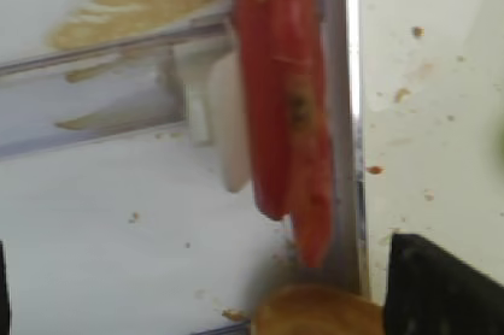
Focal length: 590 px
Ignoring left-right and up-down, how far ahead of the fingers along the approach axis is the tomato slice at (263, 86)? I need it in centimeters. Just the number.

4.9

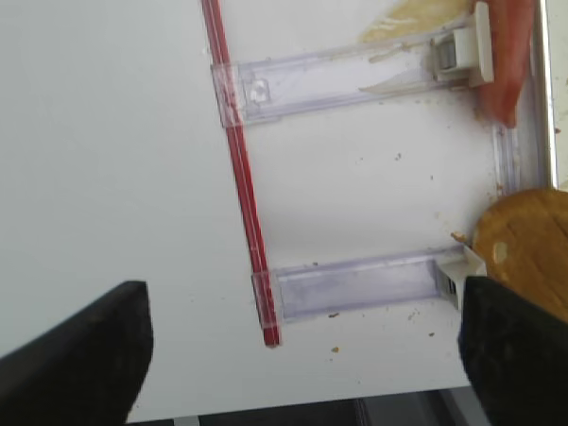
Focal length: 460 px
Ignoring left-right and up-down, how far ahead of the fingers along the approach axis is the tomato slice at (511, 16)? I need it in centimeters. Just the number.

14.2

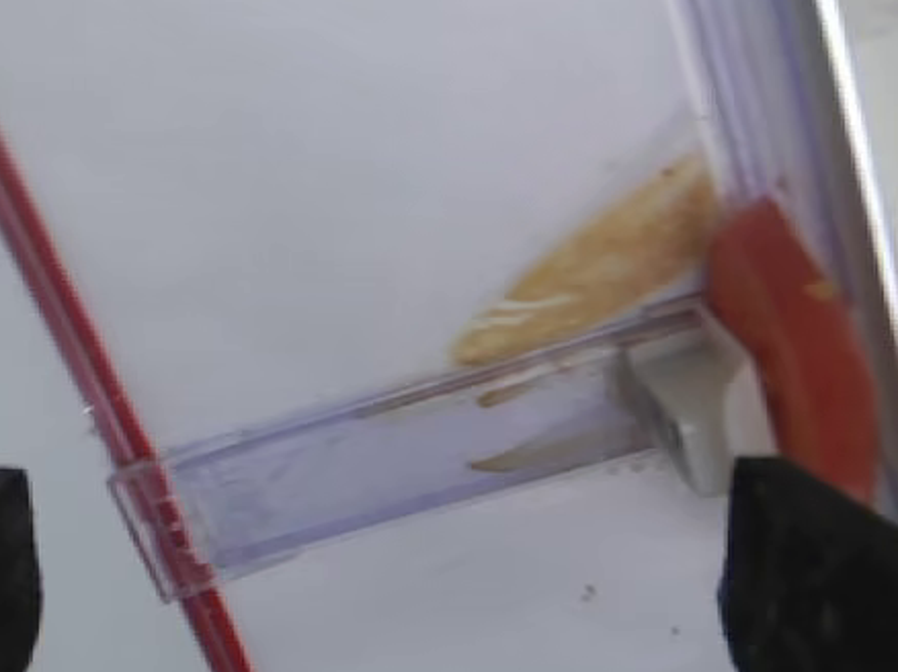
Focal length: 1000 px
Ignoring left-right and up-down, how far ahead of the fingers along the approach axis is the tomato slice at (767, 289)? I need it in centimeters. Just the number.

8.0

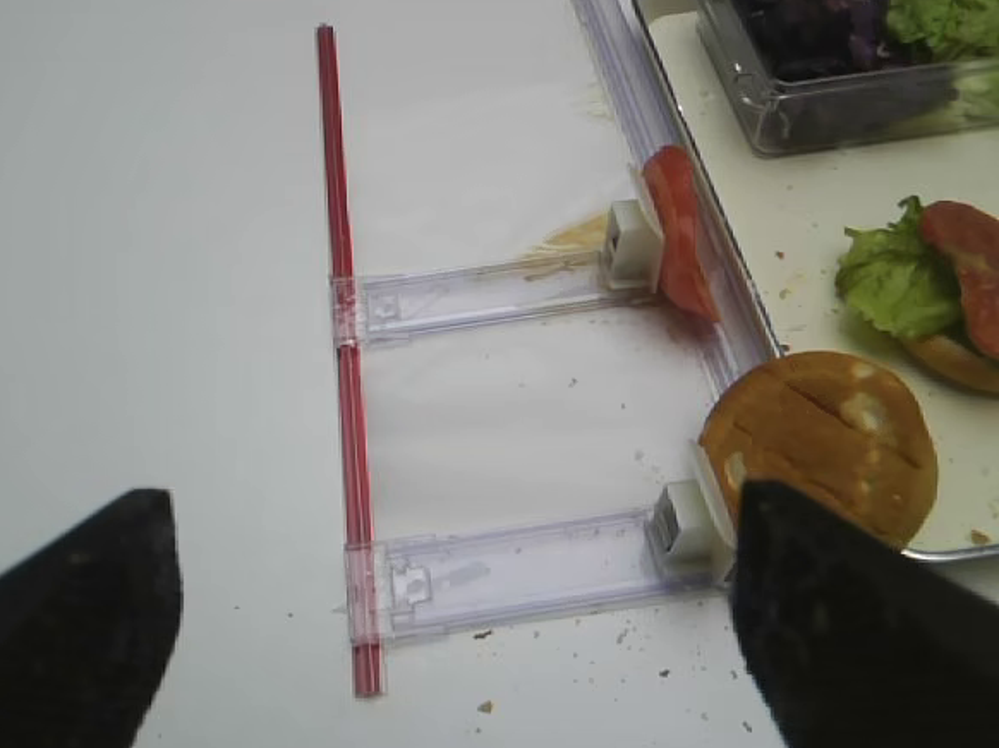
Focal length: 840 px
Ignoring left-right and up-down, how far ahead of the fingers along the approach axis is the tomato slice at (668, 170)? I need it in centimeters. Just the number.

27.7

